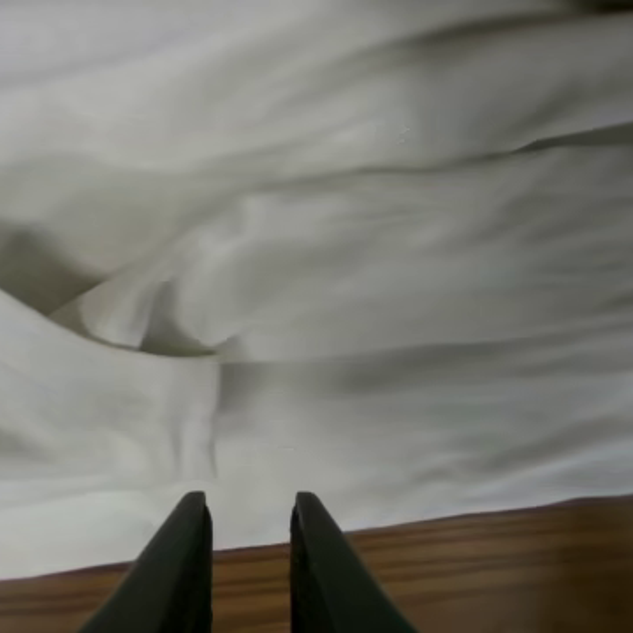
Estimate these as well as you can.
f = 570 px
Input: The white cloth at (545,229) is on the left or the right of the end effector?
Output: right
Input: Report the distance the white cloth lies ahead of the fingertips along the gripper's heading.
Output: 0.059m
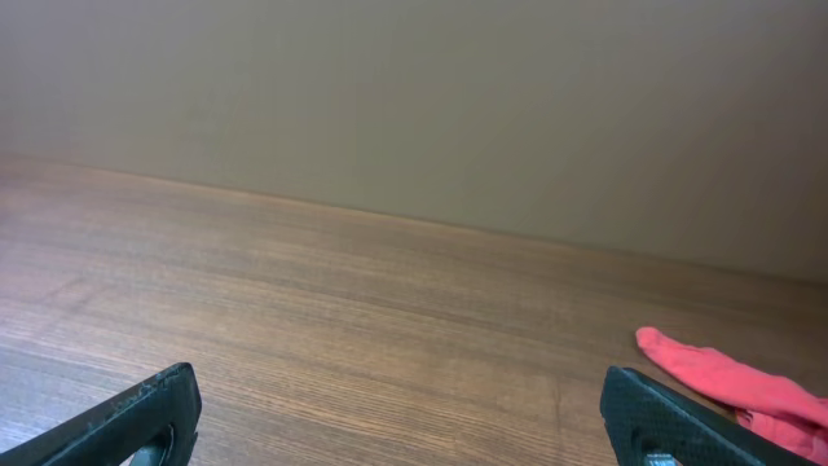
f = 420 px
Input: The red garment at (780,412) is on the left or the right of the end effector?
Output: right
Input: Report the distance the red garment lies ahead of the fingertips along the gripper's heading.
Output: 0.166m
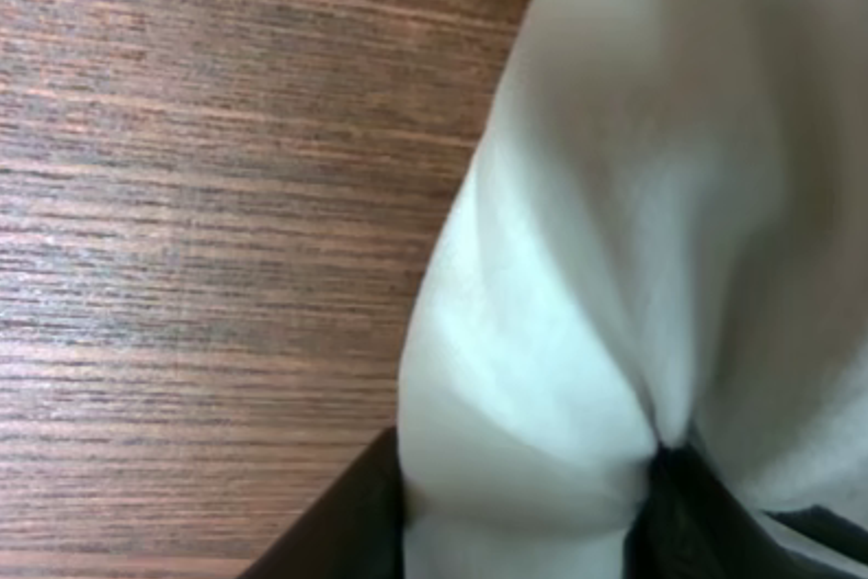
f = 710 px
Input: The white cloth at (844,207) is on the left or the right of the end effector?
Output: right
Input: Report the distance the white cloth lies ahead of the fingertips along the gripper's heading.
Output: 0.019m
